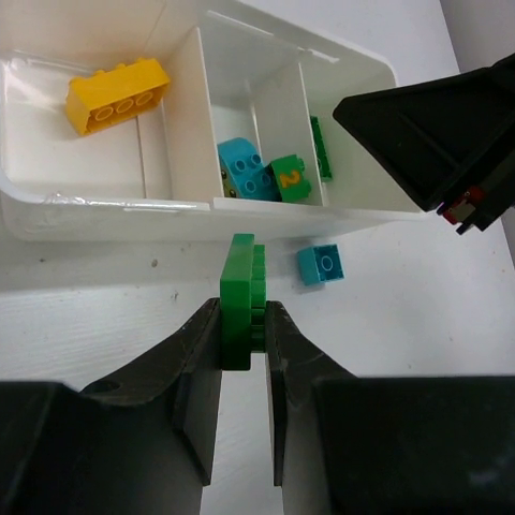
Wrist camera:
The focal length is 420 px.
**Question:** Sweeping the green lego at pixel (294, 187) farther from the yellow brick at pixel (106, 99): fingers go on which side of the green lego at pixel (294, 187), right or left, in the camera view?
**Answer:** Left.

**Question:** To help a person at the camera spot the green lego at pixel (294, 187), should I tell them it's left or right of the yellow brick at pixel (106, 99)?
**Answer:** Right.

